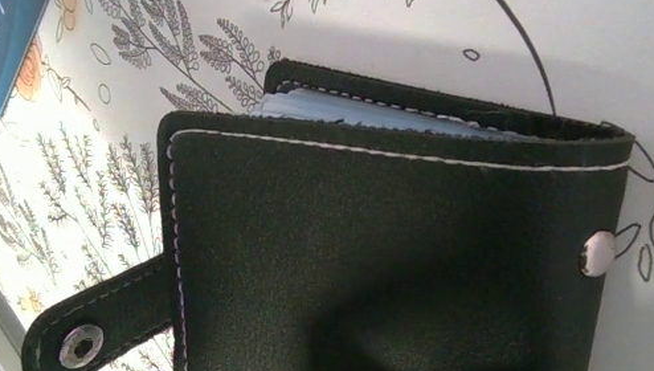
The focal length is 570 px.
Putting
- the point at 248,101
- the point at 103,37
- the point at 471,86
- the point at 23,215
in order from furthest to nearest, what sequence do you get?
1. the point at 23,215
2. the point at 103,37
3. the point at 248,101
4. the point at 471,86

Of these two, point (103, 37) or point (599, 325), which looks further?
point (103, 37)

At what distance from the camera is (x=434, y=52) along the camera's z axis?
98 millimetres

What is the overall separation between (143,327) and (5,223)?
162 mm

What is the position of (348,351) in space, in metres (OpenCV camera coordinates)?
(0.004, 0.028, 0.095)

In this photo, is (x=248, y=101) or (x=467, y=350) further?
(x=248, y=101)

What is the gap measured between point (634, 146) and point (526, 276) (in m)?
0.024

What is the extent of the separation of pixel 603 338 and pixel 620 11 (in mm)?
48

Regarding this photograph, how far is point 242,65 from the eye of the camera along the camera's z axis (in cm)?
13.0

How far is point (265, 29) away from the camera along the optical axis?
0.407 feet

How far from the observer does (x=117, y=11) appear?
0.160 m

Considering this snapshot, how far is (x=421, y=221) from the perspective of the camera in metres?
0.083

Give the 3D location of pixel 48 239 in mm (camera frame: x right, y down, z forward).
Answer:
(-106, 21, 218)

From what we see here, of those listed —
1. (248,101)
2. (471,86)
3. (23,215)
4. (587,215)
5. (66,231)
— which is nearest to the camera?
(587,215)

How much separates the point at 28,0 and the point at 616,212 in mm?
193

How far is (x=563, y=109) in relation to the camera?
0.278 ft

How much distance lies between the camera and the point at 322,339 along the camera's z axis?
97 mm

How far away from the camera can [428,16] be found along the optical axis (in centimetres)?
9.8

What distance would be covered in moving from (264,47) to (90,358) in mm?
74

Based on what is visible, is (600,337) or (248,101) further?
(248,101)

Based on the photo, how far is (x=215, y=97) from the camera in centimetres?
13.8

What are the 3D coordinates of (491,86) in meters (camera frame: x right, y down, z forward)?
(0.027, -0.016, 0.092)

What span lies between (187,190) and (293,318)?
3.0 cm
